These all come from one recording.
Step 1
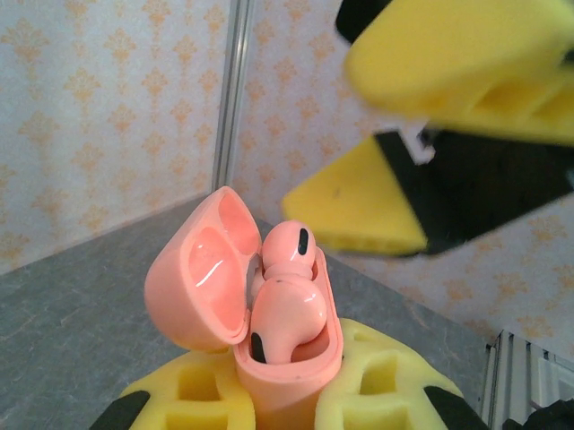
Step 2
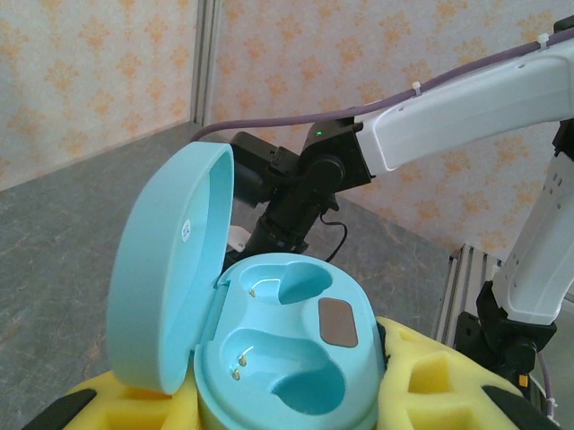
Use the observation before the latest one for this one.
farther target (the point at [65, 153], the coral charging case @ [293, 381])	The point at [65, 153]
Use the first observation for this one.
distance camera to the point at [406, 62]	6.8 centimetres
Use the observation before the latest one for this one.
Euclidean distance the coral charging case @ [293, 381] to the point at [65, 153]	65.4 centimetres
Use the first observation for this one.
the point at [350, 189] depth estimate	15.2 centimetres
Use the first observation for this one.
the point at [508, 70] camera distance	6.3 centimetres
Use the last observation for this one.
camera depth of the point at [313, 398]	7.0 centimetres
